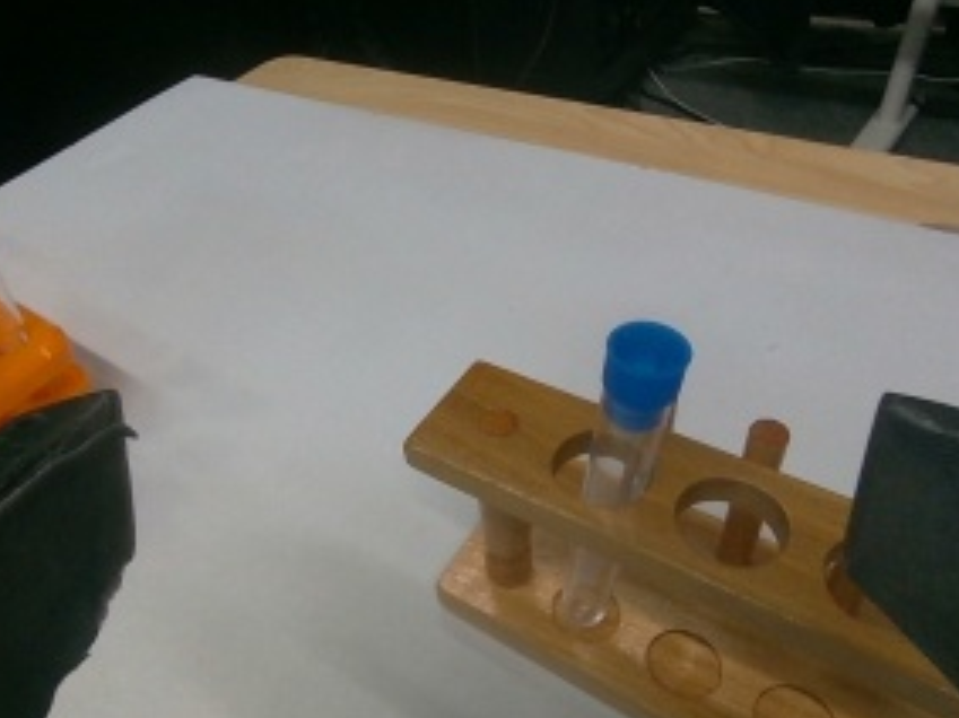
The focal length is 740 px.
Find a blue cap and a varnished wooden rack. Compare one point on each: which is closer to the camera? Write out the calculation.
Blue cap: at (648, 353), depth ≈ 14.4 cm
Varnished wooden rack: at (743, 655), depth ≈ 20.3 cm
Depths: 14.4 < 20.3
Answer: blue cap
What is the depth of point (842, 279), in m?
0.325
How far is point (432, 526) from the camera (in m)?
0.267
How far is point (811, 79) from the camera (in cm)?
172.8
